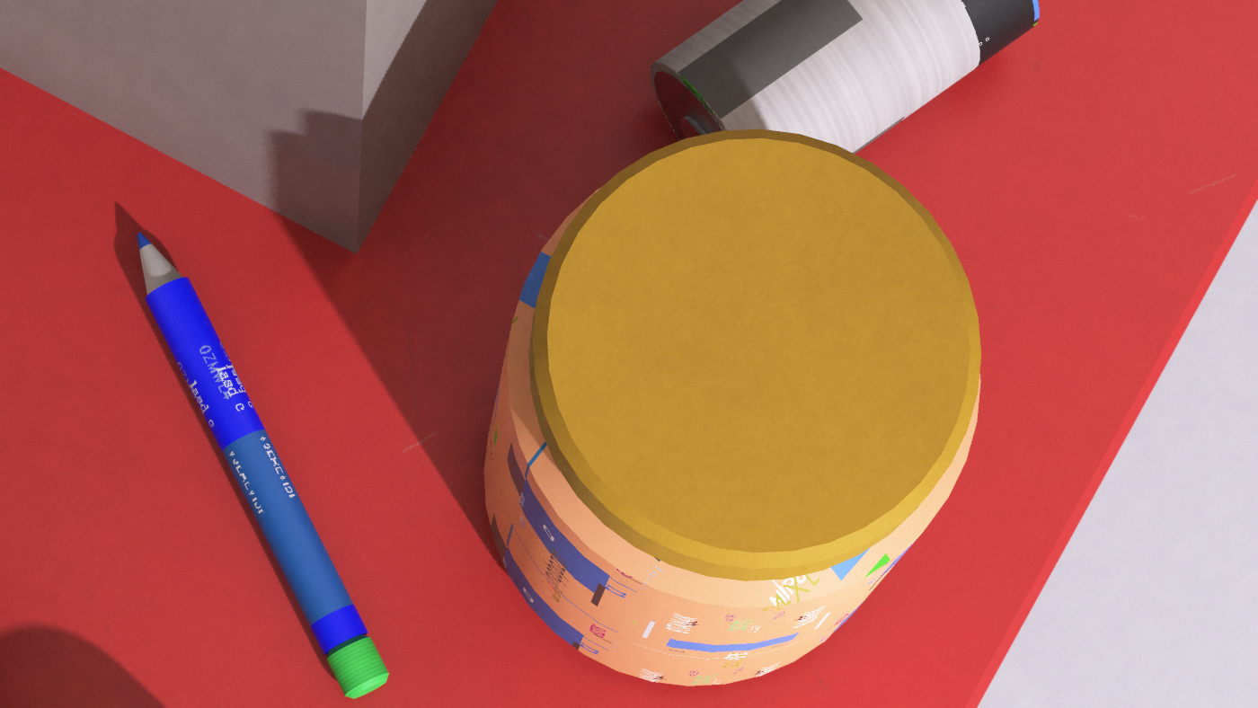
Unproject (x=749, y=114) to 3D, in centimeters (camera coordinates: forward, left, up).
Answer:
(66.4, -2.0, 4.1)

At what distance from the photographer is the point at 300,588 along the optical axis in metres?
0.666

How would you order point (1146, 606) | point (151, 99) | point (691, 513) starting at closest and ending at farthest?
1. point (691, 513)
2. point (151, 99)
3. point (1146, 606)

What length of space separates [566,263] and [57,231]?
0.465ft

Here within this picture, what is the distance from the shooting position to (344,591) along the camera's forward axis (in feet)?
2.190

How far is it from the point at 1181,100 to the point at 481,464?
14.3 centimetres

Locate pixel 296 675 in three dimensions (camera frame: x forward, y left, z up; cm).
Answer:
(67.0, 5.7, -5.5)

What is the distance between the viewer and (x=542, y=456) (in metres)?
0.587

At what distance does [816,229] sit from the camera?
0.579 meters

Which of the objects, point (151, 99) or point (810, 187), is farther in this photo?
point (151, 99)

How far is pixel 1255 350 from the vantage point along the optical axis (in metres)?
1.360

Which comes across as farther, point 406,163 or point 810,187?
point 406,163

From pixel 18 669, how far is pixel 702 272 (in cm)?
16.0

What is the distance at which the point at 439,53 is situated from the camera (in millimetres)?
657

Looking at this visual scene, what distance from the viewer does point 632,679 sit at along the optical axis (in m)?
0.674

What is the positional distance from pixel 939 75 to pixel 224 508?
5.67 inches

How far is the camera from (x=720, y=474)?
1.869 feet
